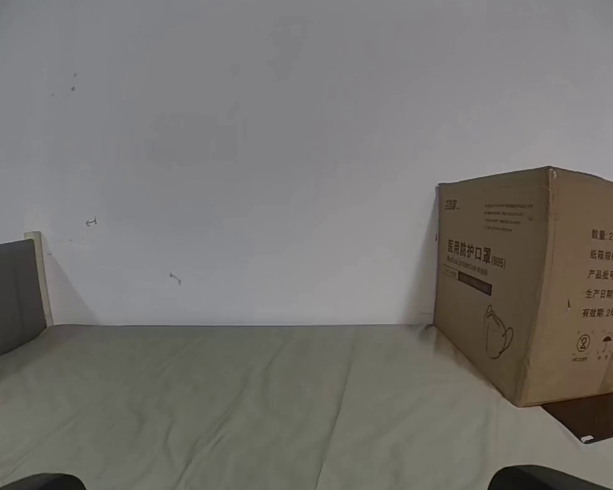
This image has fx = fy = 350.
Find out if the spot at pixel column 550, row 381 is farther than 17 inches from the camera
Yes.
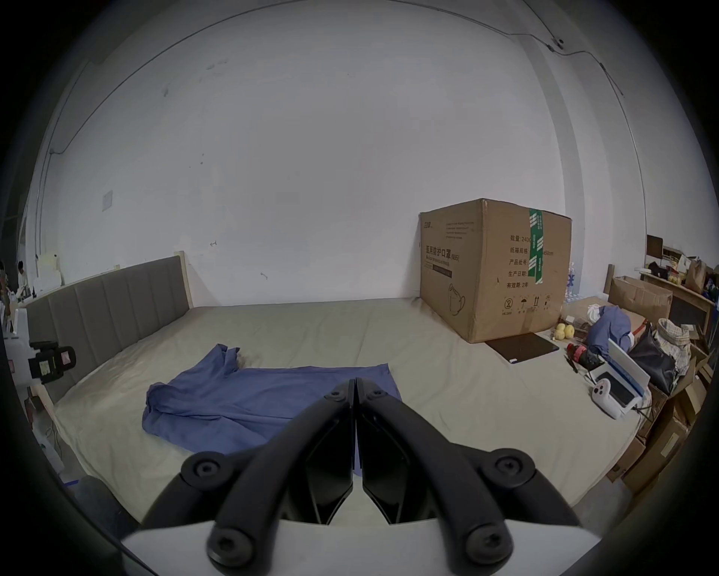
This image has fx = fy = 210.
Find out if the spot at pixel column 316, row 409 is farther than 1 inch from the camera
Yes.
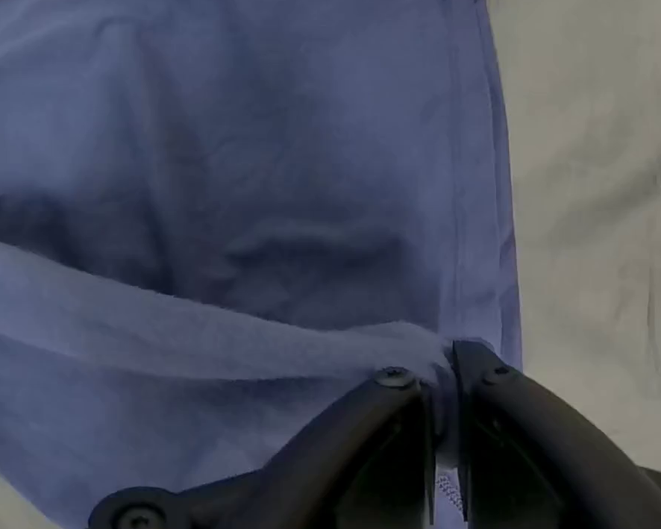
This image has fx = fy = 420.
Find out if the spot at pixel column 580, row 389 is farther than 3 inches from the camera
Yes.
